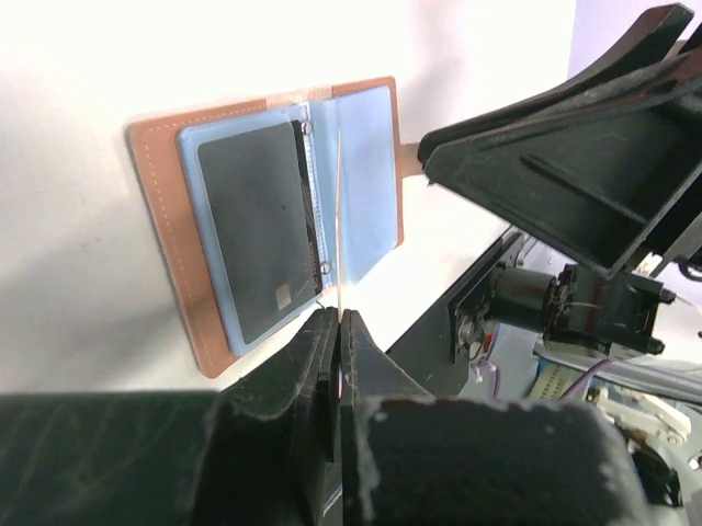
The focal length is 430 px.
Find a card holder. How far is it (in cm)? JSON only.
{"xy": [239, 175], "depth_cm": 16.8}
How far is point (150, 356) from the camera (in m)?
0.158
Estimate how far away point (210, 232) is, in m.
0.163
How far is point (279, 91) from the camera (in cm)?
18.1
